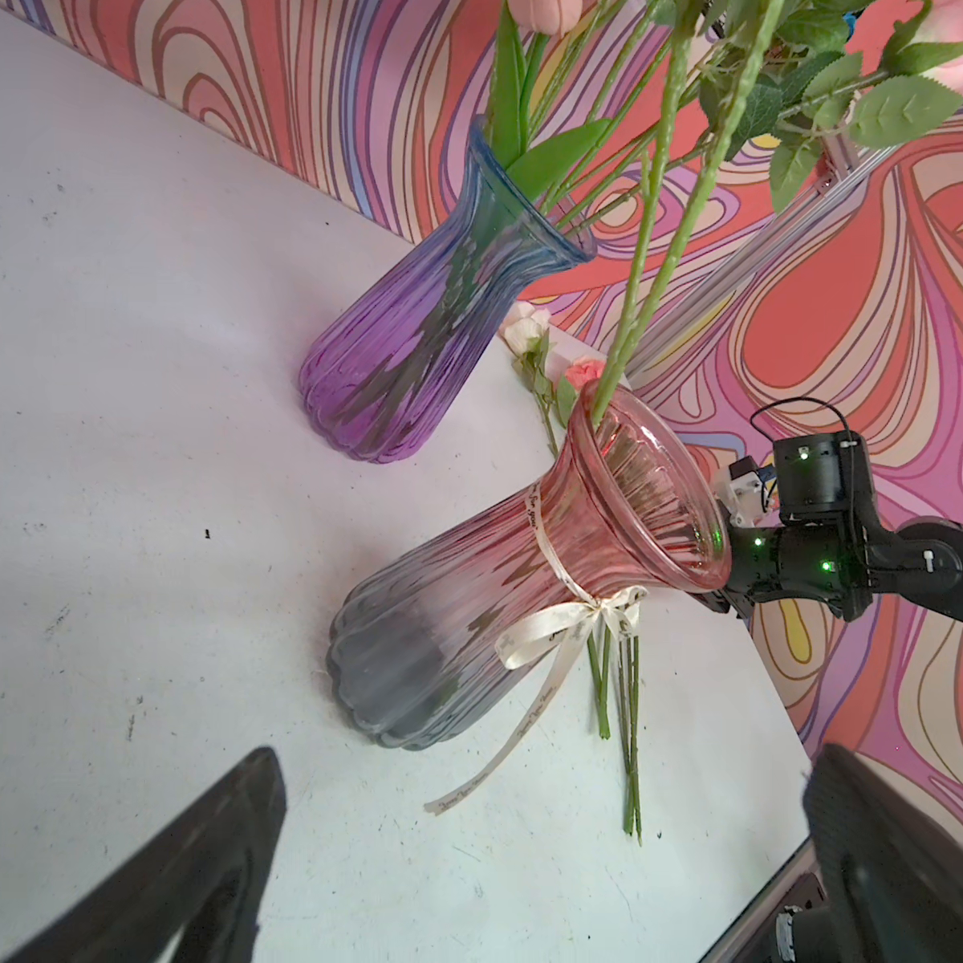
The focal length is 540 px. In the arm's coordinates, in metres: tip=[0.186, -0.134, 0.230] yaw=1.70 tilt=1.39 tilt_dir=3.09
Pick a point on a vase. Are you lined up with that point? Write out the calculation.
Vase: at (388, 366)
Going straight down, the gripper lands: below the image
Error right in the image ≈ -0.009 m
Error up in the image ≈ 0.281 m
Image right, in the arm's axes = (cos(yaw), sin(yaw)) = (cos(1.70), sin(1.70)) = (-0.129, 0.992)
Image up, in the arm's axes = (-sin(yaw), cos(yaw)) = (-0.992, -0.129)
Move = error right × image right + error up × image up = -0.009 × (-0.129, 0.992) + 0.281 × (-0.992, -0.129) = (-0.278, -0.045) m
Goal = tip + move = (0.186, -0.134) + (-0.278, -0.045) = (-0.092, -0.179) m
Length of the move = √((-0.278)² + (-0.045)²) = 0.282 m
Lined up (within 0.02 m)? 0.282 ≥ 0.02, so no
